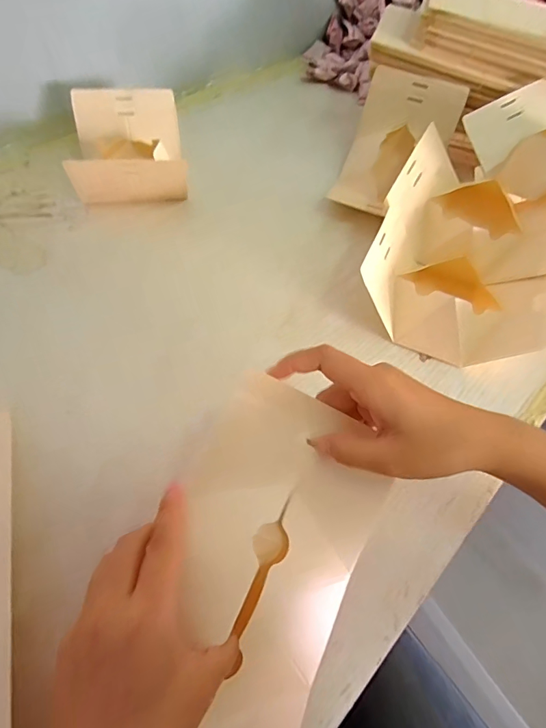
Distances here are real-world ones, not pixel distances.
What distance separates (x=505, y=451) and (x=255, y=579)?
0.530ft

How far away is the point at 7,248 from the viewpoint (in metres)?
0.467

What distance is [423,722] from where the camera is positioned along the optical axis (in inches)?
16.03

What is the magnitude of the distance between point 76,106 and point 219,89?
0.310 meters

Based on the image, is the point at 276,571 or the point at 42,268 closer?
the point at 276,571

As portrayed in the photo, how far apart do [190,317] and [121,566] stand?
0.248m

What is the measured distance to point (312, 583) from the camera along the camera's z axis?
269 millimetres

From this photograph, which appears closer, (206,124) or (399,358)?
(399,358)

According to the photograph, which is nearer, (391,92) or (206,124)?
(391,92)

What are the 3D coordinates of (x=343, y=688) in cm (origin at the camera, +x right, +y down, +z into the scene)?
(4.5, 20.7, 26.6)

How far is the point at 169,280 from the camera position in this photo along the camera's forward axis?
44.5 centimetres

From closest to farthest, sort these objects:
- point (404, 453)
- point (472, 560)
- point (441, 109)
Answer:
point (404, 453)
point (441, 109)
point (472, 560)

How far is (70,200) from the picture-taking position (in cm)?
51.3

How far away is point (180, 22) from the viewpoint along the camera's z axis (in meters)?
0.658

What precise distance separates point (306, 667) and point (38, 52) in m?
0.718

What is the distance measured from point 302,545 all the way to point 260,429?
0.080 m

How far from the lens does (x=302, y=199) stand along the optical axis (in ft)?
1.777

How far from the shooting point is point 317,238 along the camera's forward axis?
0.503 meters

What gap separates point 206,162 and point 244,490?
507mm

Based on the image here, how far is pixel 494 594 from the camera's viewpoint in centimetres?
86.5

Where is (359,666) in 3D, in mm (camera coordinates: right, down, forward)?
(57, 198, 274)

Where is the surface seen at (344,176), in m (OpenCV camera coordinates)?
(0.096, -0.252, 0.562)

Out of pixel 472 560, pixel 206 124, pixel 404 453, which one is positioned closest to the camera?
pixel 404 453
